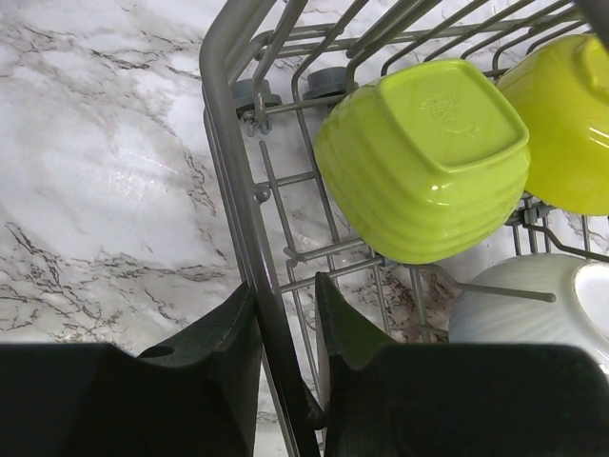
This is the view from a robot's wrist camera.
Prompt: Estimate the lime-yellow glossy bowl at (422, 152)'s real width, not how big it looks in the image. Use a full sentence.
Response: In reality, the lime-yellow glossy bowl at (422, 152) is 0.090 metres wide.

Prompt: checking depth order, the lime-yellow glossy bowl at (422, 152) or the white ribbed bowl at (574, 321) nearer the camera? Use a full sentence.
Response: Between the lime-yellow glossy bowl at (422, 152) and the white ribbed bowl at (574, 321), the one that comes first in depth is the lime-yellow glossy bowl.

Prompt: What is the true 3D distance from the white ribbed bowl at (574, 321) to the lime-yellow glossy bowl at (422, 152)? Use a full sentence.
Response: The 3D distance between the white ribbed bowl at (574, 321) and the lime-yellow glossy bowl at (422, 152) comes to 0.114 metres.

